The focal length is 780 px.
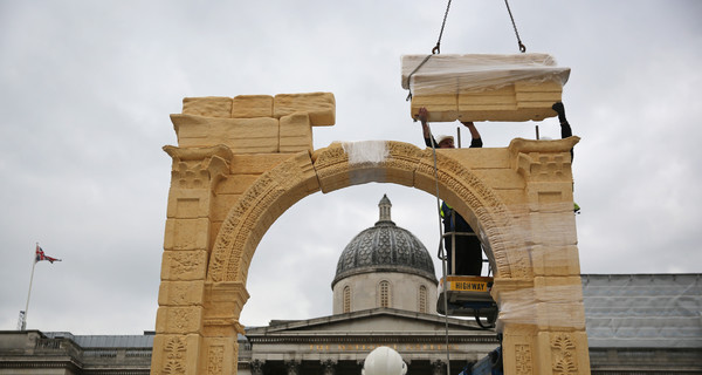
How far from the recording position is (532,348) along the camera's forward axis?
8.87 meters

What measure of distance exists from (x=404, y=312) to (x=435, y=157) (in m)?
35.4

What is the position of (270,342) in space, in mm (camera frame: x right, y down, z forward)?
(-4485, 8675, 43750)

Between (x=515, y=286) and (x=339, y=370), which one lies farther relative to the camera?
(x=339, y=370)

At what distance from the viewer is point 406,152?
9883 millimetres

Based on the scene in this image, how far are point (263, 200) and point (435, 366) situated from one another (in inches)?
1374

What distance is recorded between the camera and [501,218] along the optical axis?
30.8ft

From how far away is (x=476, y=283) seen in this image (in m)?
10.1

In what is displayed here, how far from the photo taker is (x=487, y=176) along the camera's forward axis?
31.7 ft

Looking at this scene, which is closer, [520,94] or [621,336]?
[520,94]

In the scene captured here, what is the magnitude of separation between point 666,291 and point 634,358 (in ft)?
13.8

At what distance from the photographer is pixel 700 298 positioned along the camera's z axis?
135 feet

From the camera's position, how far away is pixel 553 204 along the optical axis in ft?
30.7

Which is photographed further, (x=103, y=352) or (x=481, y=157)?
(x=103, y=352)

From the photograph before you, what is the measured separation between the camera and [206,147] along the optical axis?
9820mm

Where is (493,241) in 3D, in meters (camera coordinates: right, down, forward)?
(1.69, 0.65, 9.31)

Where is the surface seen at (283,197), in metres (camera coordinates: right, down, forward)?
(-0.84, 0.12, 9.77)

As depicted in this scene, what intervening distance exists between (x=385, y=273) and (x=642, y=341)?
640 inches

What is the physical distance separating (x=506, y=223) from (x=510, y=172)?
69 centimetres

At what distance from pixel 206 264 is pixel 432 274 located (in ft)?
143

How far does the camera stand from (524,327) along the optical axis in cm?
894
